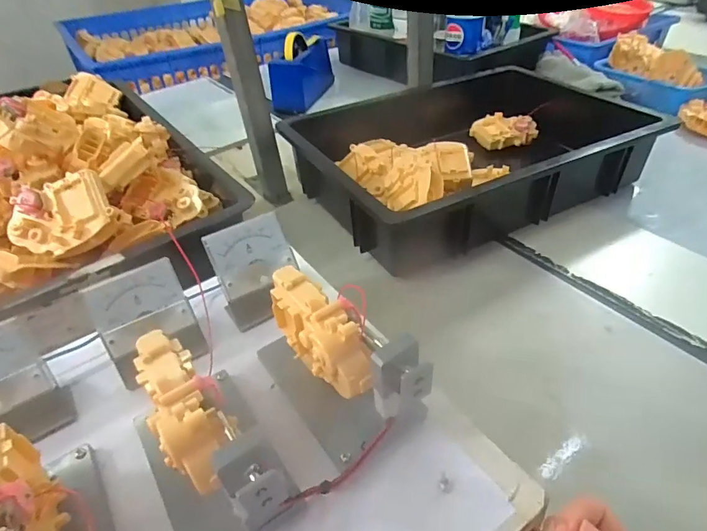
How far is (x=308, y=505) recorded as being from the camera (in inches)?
10.80

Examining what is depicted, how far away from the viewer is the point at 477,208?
57.0cm

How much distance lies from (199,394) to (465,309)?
12.16 inches

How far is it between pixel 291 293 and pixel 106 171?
28.3 centimetres

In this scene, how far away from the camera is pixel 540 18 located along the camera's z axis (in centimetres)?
112.0

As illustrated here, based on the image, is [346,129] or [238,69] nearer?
[238,69]

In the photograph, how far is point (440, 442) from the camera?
0.972 ft

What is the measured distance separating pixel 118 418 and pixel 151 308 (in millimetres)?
83

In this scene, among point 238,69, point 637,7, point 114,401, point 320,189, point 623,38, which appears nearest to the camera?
point 114,401

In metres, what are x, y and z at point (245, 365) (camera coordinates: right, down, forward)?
(-0.085, 0.078, 0.361)

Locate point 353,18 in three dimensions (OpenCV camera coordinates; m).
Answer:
(-0.001, -0.583, 1.090)

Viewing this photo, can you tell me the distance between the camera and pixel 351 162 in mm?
585

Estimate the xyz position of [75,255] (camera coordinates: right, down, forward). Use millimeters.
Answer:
(-274, -9, 454)

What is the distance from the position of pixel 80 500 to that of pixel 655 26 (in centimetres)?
137.6

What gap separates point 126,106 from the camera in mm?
823

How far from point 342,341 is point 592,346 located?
296 mm

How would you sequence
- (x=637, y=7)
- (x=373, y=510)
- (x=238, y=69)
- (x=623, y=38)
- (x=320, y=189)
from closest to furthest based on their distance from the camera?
(x=373, y=510) < (x=238, y=69) < (x=320, y=189) < (x=623, y=38) < (x=637, y=7)

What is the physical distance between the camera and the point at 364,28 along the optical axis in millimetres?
1076

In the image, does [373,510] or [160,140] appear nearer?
[373,510]

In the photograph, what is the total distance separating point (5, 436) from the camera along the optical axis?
0.823 ft

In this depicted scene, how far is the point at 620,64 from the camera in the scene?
2.983 ft

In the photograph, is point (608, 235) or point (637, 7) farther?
point (637, 7)

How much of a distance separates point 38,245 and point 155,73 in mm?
814
